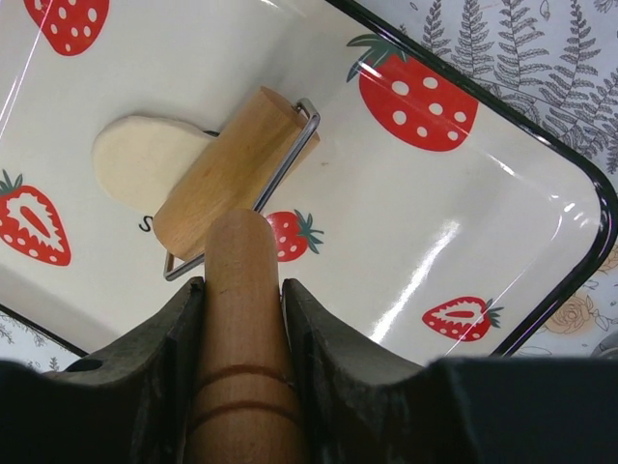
> Estimate depth: the rolling pin at (219,186). I need it in cm.
21.8 centimetres or so.
> Measure the straight-line distance from the strawberry tray at (441,217) to the dough at (149,149). I need it in cm.
Close to 17.6 centimetres.
> Along the viewing direction, how far away is the dough (cm)?
Around 24.5 centimetres.
> What is the true length of the rolling pin at (219,186), not its size in pixels (cm)?
I'd say 10.1 centimetres.
